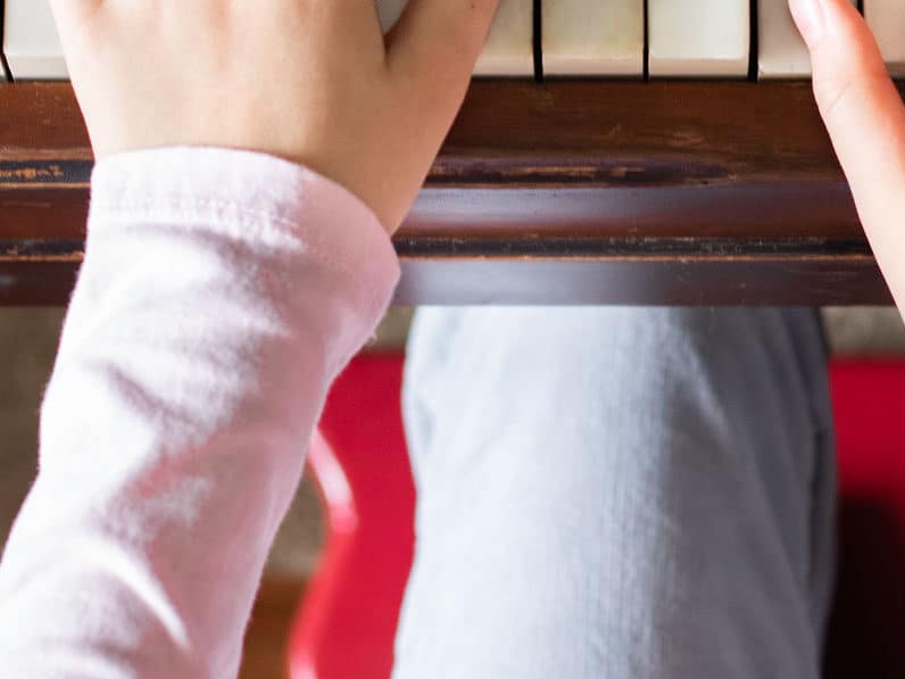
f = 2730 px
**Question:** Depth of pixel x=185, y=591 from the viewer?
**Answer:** Roughly 57.0 centimeters from the viewpoint.

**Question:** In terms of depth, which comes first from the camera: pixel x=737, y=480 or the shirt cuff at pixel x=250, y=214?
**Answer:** The shirt cuff at pixel x=250, y=214 is closest.

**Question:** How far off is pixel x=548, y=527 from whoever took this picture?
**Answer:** Looks like 72.6 centimeters.

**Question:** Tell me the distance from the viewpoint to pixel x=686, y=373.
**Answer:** It's 76.5 centimeters away.

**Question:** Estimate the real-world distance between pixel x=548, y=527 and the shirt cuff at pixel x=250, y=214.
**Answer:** The distance is about 18.0 centimeters.

